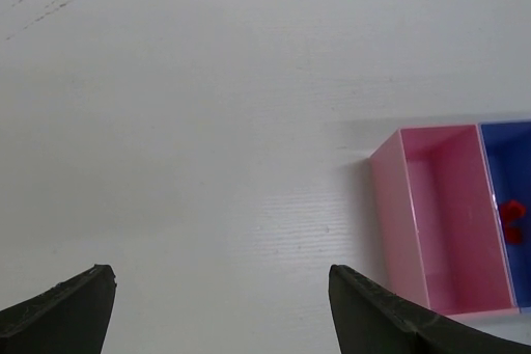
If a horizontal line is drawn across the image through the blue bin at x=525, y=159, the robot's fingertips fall below it.
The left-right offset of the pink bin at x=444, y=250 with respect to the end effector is 0.216 m to the right.
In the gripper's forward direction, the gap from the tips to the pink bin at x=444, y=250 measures 0.155 m.
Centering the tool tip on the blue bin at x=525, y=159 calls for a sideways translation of 0.292 m to the right.
